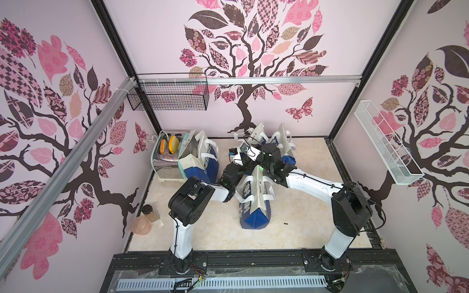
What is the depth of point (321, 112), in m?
1.129
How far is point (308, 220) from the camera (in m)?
0.875
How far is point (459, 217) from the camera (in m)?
0.550
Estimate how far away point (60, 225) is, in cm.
55.8
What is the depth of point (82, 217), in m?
0.637
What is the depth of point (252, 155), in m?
0.748
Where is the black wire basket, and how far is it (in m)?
(156, 92), 0.961 m
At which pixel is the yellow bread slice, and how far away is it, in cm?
(174, 141), 94.9 cm
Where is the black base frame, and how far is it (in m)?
(367, 270), 0.735 m
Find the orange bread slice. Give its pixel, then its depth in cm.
(163, 145), 92.7 cm
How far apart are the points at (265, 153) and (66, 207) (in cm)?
68.8
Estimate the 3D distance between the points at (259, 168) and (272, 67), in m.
0.538
